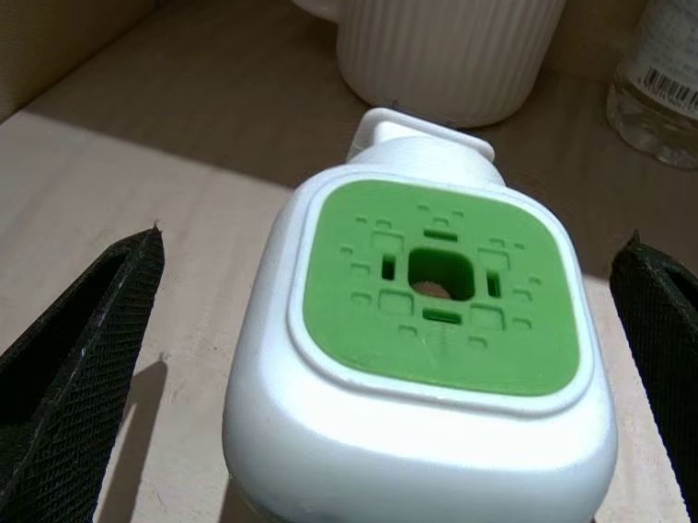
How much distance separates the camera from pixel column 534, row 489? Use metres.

0.064

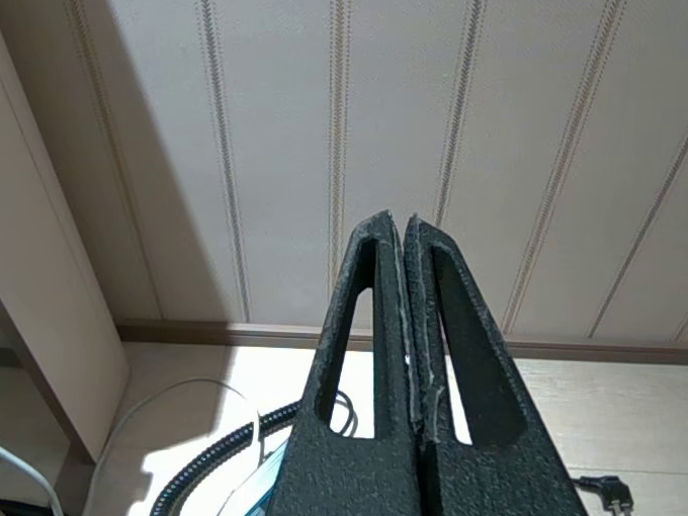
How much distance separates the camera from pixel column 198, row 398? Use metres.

0.856

